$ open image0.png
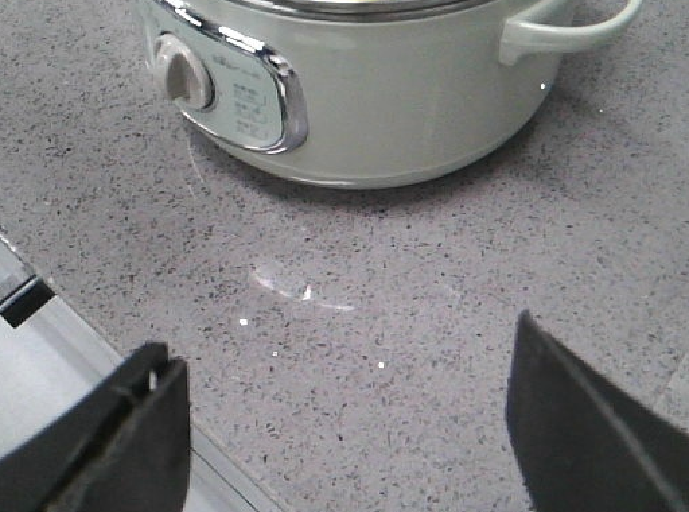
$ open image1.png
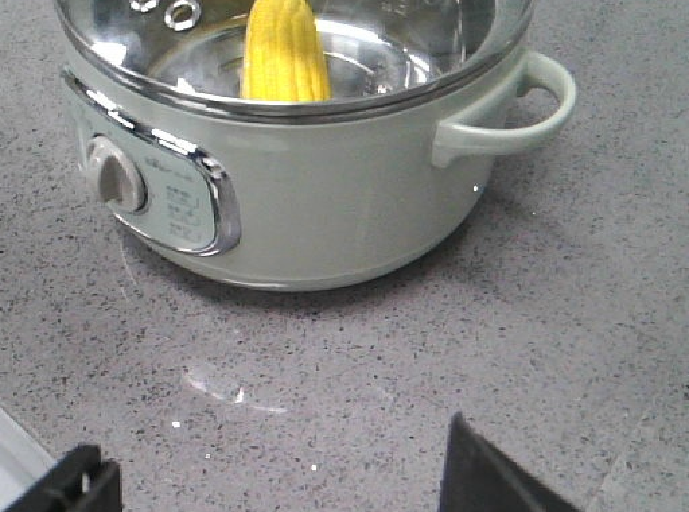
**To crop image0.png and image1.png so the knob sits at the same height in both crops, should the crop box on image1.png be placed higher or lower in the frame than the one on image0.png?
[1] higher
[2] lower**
[2] lower

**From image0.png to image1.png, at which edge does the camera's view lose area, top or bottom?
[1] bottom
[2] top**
[1] bottom

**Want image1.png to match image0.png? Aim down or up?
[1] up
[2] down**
[2] down

